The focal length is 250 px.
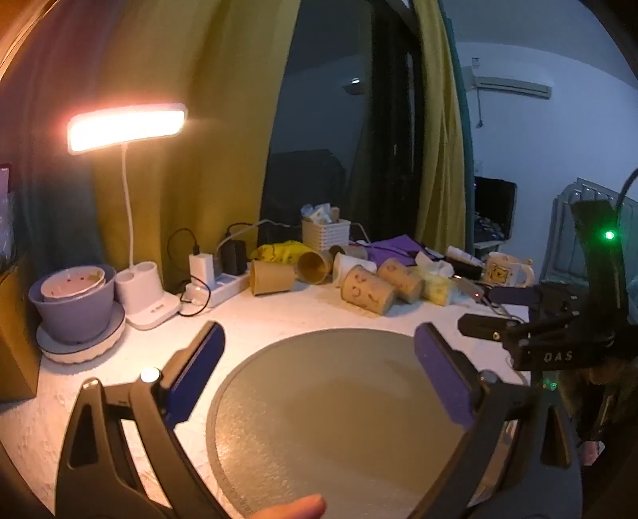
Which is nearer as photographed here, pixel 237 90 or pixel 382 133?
pixel 237 90

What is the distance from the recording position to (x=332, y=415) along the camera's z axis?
0.204m

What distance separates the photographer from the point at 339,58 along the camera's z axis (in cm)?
92.9

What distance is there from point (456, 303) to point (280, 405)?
0.398 m

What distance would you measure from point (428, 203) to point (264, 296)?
37.82 inches

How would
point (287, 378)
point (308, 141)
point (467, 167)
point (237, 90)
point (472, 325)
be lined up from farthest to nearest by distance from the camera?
point (467, 167)
point (308, 141)
point (237, 90)
point (287, 378)
point (472, 325)

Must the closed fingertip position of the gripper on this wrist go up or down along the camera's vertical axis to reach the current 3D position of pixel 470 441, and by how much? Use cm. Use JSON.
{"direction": "down", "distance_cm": 1.6}

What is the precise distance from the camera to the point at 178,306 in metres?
0.361

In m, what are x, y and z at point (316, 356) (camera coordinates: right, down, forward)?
(-0.001, 0.124, 0.294)

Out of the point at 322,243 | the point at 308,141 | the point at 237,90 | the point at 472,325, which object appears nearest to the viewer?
the point at 472,325

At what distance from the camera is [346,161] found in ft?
3.747

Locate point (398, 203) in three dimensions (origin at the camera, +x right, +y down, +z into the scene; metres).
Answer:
(0.404, -0.275, 1.153)

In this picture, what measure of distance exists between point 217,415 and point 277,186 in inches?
31.91

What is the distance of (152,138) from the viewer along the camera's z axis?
0.288m

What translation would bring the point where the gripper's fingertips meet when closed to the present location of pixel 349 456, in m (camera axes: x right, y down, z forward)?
(0.028, 0.134, 0.026)

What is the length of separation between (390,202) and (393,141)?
1.011 feet

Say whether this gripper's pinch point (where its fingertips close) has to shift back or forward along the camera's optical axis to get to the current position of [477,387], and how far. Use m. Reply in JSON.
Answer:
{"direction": "back", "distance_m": 0.071}

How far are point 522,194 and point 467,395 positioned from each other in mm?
2172

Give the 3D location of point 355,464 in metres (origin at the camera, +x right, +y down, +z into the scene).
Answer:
(0.032, 0.171, 0.148)

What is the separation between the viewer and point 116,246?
1.008 feet

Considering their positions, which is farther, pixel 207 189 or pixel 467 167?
pixel 467 167

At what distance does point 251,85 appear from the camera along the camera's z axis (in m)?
0.375

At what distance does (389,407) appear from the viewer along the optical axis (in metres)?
0.211

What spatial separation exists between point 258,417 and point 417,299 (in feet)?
1.207

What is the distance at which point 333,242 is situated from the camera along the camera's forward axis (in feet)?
1.981

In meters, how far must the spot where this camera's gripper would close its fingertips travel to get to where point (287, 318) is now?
0.267

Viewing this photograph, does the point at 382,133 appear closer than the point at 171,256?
No
